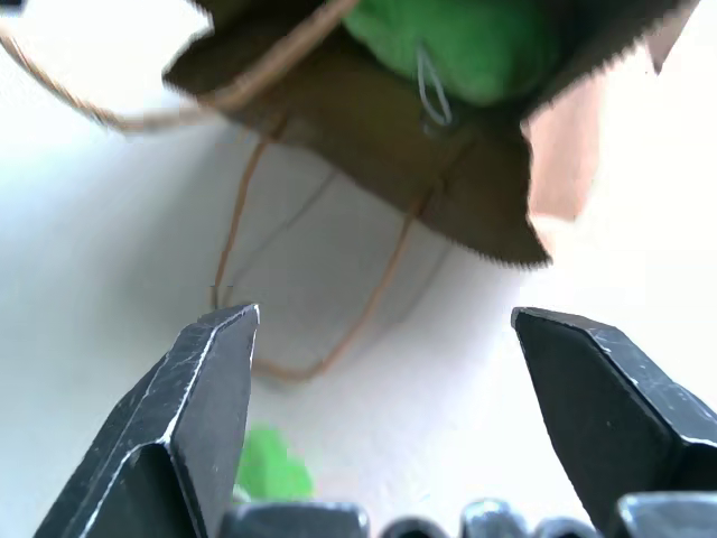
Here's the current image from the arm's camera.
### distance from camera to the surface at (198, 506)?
roughly 6.1 centimeters

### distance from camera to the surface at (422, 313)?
roughly 18.5 centimeters

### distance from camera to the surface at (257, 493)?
roughly 16.8 centimeters

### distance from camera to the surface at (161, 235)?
roughly 22.8 centimeters

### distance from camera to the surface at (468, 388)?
roughly 17.0 centimeters

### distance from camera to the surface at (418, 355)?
roughly 17.9 centimeters

